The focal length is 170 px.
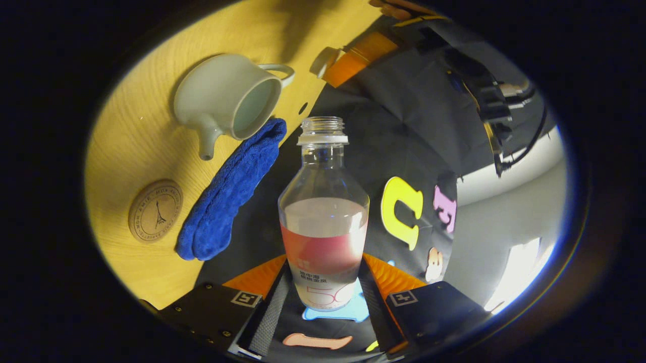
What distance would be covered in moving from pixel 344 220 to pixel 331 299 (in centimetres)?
8.7

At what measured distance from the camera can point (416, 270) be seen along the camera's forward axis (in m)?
0.607

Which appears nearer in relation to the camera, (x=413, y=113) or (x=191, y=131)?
(x=191, y=131)

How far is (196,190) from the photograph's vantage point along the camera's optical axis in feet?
0.589

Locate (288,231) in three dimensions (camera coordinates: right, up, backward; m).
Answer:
(-0.019, -0.030, -0.088)

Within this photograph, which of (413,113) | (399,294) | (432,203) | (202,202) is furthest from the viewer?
(432,203)

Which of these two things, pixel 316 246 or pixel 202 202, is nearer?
pixel 316 246

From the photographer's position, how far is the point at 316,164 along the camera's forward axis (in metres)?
0.092

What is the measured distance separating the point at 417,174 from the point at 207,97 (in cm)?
84.4

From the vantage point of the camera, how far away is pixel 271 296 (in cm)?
6.9

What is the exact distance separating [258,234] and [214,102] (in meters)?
0.439

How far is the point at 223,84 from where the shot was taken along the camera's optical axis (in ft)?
0.220

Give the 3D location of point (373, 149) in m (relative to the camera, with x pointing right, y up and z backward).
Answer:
(0.211, 0.171, -0.643)

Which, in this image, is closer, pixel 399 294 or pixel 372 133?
pixel 399 294

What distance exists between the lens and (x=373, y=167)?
26.00 inches

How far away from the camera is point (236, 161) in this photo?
24.8 centimetres

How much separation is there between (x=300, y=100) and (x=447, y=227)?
1.203m

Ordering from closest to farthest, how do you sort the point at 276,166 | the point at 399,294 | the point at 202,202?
the point at 399,294 < the point at 202,202 < the point at 276,166

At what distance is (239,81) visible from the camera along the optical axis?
7.0cm

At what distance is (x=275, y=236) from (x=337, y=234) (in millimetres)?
419

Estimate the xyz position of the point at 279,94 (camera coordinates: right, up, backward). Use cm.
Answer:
(-3.8, 9.3, -11.9)

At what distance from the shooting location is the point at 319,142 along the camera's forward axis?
0.285 ft

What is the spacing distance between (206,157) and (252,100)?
0.074 m
